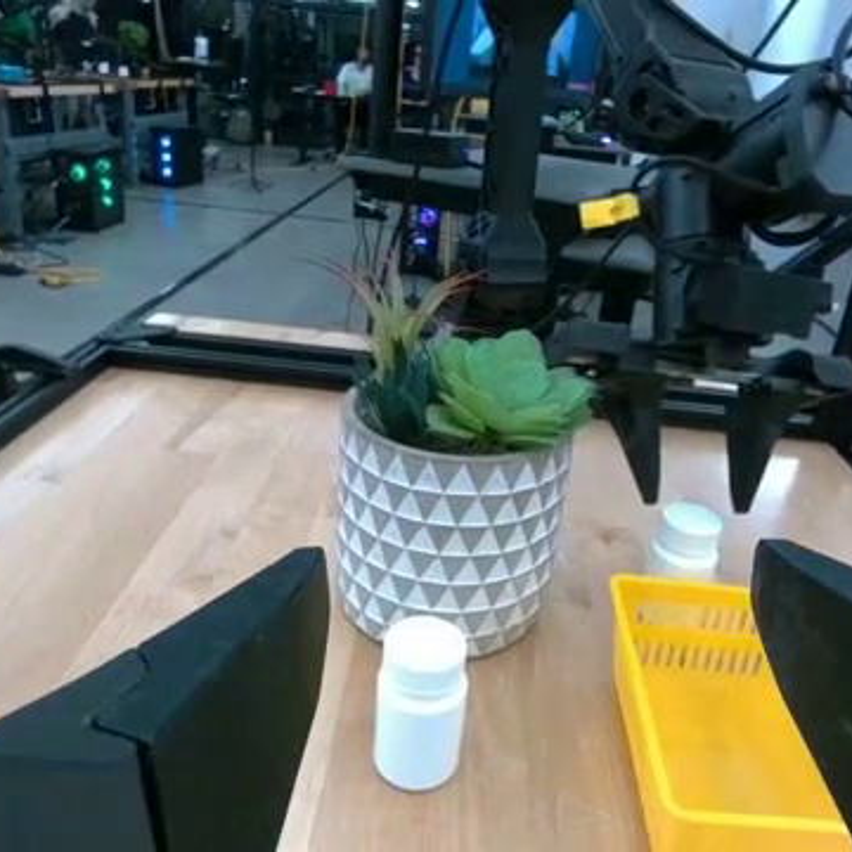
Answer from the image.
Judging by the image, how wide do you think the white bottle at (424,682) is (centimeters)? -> 4 centimeters
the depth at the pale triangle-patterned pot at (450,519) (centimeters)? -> 39 centimeters
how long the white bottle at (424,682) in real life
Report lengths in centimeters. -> 8 centimeters
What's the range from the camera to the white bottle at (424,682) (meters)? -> 0.32 meters
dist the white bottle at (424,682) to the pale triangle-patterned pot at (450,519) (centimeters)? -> 9 centimeters
